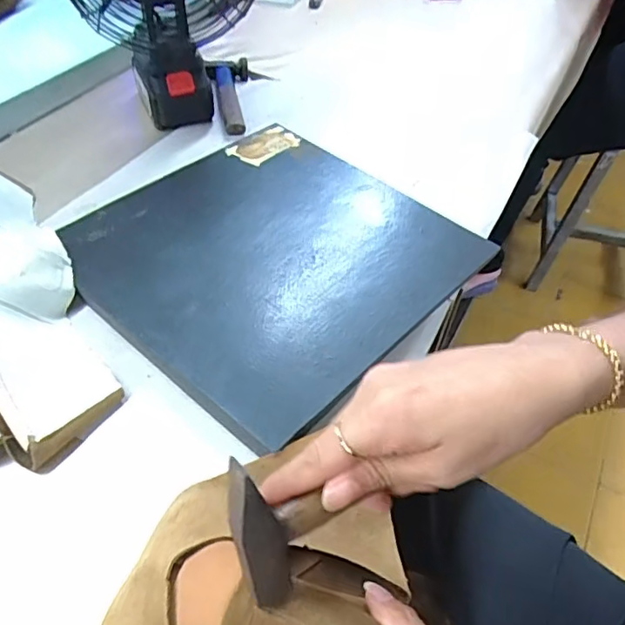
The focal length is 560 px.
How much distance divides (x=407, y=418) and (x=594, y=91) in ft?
3.868

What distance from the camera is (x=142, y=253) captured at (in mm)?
497

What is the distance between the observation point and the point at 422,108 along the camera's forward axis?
4.195 feet

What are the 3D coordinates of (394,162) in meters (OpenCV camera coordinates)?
(0.218, -0.397, 1.486)

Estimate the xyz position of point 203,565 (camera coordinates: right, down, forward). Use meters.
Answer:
(-0.056, 0.130, 0.289)

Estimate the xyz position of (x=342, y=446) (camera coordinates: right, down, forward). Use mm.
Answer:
(13, 60, 251)

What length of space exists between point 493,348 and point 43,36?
877 millimetres

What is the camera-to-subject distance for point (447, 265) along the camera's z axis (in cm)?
51.2

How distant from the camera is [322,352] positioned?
1.472 feet

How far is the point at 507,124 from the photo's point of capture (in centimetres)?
136.0

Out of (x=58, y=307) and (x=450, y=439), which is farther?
(x=58, y=307)

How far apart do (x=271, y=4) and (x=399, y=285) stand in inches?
25.94

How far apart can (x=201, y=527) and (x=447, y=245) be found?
34.1 centimetres

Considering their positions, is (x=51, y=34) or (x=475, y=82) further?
(x=475, y=82)

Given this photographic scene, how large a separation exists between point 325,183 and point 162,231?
17.5cm

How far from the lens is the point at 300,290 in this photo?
1.593 ft

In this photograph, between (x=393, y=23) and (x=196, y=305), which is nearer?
(x=196, y=305)

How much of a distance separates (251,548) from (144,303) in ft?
0.864

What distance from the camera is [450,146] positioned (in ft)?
4.593

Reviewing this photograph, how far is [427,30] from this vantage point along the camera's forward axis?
1.055 meters

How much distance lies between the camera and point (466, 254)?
518 millimetres

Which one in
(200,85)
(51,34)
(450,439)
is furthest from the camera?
(51,34)

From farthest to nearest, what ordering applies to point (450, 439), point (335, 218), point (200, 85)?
point (200, 85) > point (335, 218) > point (450, 439)
